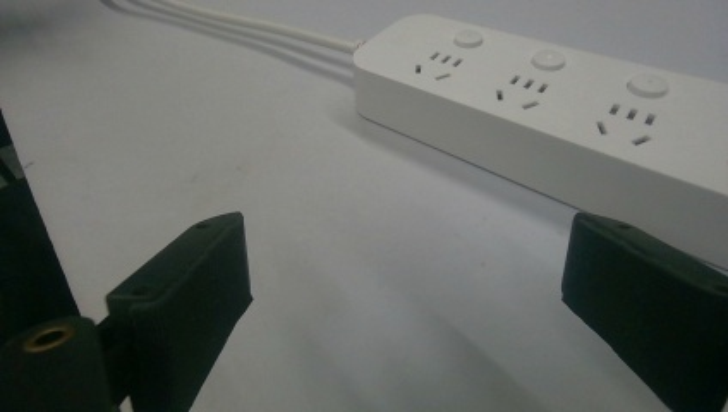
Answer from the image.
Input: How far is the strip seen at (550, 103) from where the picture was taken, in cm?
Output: 15.3 cm
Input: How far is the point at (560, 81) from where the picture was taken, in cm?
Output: 16.2 cm
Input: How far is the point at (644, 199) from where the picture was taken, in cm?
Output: 13.2 cm
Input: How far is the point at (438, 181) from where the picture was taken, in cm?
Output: 17.3 cm
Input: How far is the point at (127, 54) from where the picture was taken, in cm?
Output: 28.2 cm
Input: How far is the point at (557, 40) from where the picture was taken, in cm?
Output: 24.1 cm
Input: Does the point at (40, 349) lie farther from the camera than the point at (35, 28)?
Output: no
